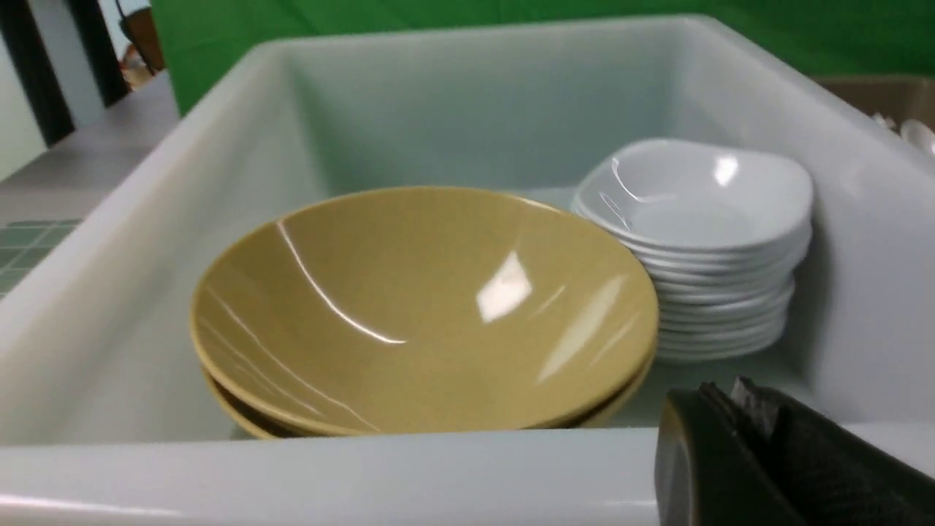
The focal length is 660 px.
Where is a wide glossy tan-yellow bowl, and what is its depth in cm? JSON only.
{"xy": [424, 309], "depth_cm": 40.3}
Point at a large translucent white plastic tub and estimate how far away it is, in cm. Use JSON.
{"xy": [491, 108], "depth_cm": 59.2}
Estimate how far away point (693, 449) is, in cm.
9.4
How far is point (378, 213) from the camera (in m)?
0.411
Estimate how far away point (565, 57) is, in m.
0.571
